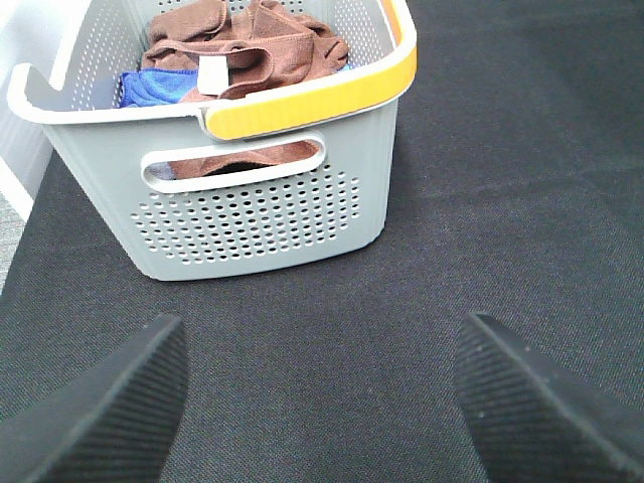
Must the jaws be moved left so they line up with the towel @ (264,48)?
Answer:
Yes.
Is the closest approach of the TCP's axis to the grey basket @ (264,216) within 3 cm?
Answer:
No.
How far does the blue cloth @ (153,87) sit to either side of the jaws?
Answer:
Left by 16.0 cm.
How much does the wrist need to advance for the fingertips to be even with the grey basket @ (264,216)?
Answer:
25.3 cm.
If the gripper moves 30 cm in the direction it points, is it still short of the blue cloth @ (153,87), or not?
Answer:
Yes.
